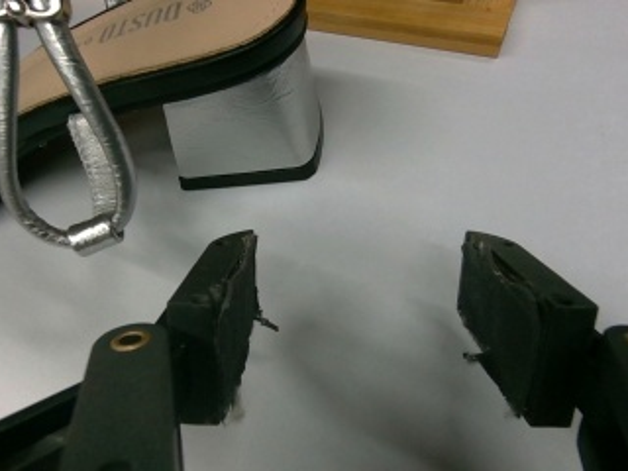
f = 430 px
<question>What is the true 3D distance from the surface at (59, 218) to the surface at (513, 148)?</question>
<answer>Approx. 6.4 in</answer>
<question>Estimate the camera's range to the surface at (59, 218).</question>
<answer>Approx. 6.1 in</answer>
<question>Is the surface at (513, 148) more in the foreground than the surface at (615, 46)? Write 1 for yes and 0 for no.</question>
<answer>1</answer>
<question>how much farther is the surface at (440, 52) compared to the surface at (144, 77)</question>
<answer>Approx. 2.5 in</answer>
